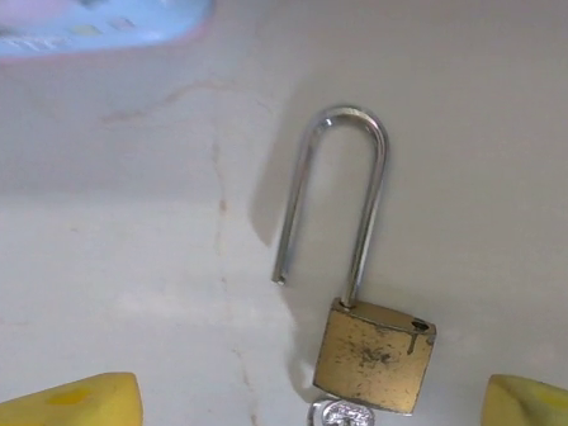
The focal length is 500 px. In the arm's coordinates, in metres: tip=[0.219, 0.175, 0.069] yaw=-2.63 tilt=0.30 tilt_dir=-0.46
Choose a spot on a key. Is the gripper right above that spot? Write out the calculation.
Key: at (342, 420)
Going straight down, the gripper lands at: (341, 305)
Offset right in the image ≈ 0.000 m
Offset up in the image ≈ -0.043 m
Image right, in the arm's axes = (cos(yaw), sin(yaw)) = (cos(-2.63), sin(-2.63)) = (-0.872, -0.490)
Image up, in the arm's axes = (-sin(yaw), cos(yaw)) = (0.490, -0.872)
Move = offset right × image right + offset up × image up = 0.000 × (-0.872, -0.490) + (-0.043) × (0.490, -0.872) = (-0.021, 0.037) m
Goal = tip + move = (0.219, 0.175) + (-0.021, 0.037) = (0.198, 0.212) m
Length of the move = √((-0.021)² + 0.037²) = 0.043 m
Lined up (within 0.02 m)? 0.043 ≥ 0.02, so no
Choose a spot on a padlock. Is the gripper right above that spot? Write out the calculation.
Padlock: at (374, 358)
Going straight down, the gripper lands at: (341, 305)
Offset right in the image ≈ 0.010 m
Offset up in the image ≈ -0.013 m
Image right, in the arm's axes = (cos(yaw), sin(yaw)) = (cos(-2.63), sin(-2.63)) = (-0.872, -0.490)
Image up, in the arm's axes = (-sin(yaw), cos(yaw)) = (0.490, -0.872)
Move = offset right × image right + offset up × image up = 0.010 × (-0.872, -0.490) + (-0.013) × (0.490, -0.872) = (-0.015, 0.006) m
Goal = tip + move = (0.219, 0.175) + (-0.015, 0.006) = (0.204, 0.181) m
Length of the move = √((-0.015)² + 0.006²) = 0.016 m
Lined up (within 0.02 m)? 0.016 < 0.02, so yes
